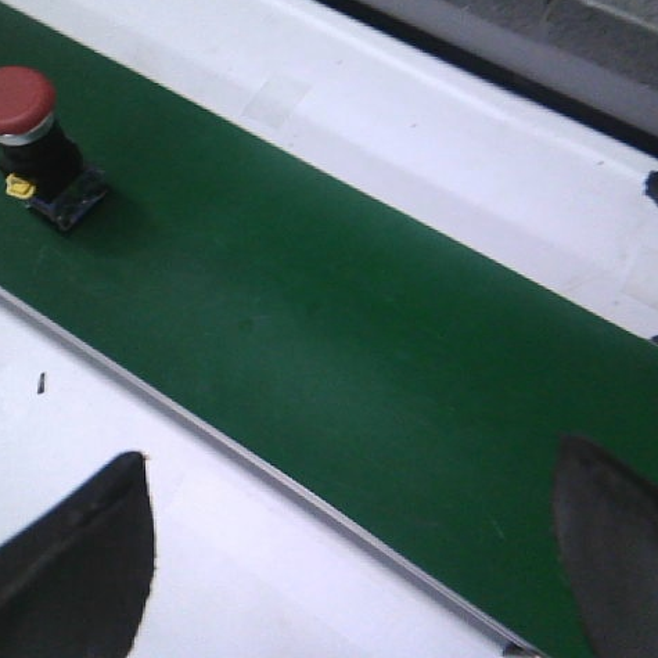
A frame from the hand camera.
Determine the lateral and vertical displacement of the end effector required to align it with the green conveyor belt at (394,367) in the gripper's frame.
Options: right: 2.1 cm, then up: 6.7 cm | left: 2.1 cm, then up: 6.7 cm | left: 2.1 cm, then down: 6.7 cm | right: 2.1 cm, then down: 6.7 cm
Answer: right: 2.1 cm, then down: 6.7 cm
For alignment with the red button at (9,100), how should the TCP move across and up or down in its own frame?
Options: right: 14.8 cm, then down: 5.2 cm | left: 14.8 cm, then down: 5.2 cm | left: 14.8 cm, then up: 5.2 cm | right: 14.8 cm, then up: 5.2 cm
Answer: left: 14.8 cm, then up: 5.2 cm
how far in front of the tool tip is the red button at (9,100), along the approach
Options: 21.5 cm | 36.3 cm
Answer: 21.5 cm
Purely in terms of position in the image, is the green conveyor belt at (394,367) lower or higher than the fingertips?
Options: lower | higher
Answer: higher
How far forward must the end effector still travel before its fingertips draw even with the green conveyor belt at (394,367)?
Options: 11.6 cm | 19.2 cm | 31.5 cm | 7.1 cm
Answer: 19.2 cm
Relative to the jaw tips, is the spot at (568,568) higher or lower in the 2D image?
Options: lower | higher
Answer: lower
